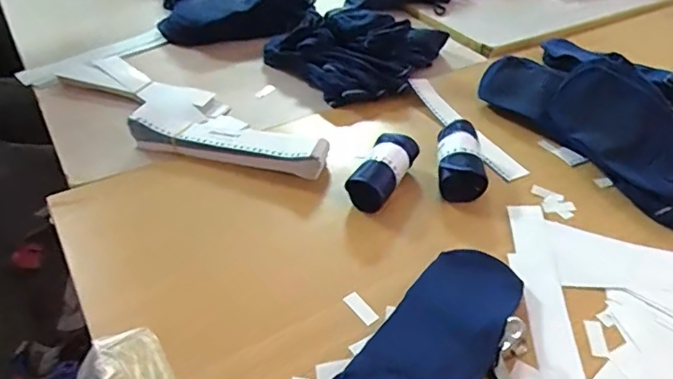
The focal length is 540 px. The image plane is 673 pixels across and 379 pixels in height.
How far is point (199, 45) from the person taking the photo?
2.833 feet

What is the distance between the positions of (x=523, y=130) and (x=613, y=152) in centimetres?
11.8

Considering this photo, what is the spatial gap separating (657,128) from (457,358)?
13.37 inches

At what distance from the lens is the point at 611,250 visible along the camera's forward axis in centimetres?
49.2

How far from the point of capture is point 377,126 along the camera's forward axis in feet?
2.19

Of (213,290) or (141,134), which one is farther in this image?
(141,134)

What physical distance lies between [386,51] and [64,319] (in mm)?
864

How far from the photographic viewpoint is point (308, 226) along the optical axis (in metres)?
0.54

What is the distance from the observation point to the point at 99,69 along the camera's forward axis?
789 mm

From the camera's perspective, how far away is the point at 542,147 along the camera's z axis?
62.4 cm

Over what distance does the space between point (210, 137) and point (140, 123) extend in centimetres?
8.0

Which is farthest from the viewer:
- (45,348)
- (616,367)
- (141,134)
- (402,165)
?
(45,348)

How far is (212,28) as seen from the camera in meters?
0.84

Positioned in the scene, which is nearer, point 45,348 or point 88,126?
point 88,126

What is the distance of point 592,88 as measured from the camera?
589 millimetres

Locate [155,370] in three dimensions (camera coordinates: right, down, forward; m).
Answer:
(-0.134, 0.135, 0.417)

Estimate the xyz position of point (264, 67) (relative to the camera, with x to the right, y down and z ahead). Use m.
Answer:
(-0.104, -0.179, 0.786)

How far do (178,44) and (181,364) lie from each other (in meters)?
0.58

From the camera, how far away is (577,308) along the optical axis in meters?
0.45

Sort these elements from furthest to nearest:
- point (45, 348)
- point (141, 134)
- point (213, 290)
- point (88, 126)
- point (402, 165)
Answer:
1. point (45, 348)
2. point (88, 126)
3. point (141, 134)
4. point (402, 165)
5. point (213, 290)

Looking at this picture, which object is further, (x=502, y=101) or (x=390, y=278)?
(x=502, y=101)

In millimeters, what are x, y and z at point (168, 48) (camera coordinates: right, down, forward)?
(-263, -224, 866)

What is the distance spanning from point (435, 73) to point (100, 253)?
0.50m
